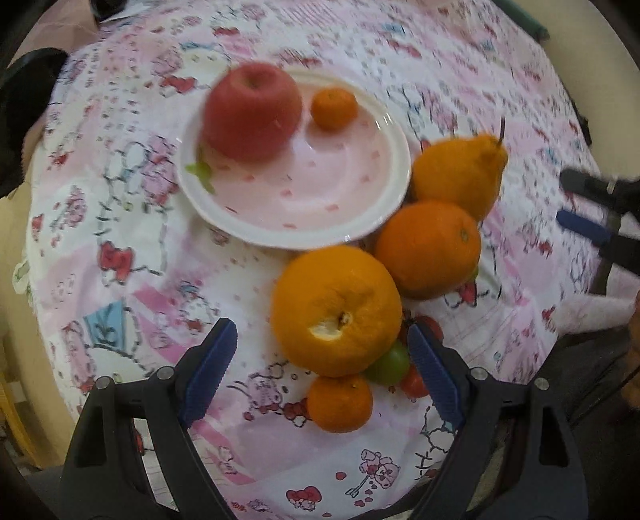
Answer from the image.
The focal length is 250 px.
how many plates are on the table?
there is one plate.
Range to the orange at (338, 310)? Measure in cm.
12.2cm.
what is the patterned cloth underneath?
the plate and the fruit
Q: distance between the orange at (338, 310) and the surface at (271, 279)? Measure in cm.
6.9cm.
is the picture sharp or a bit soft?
a bit soft and hazy
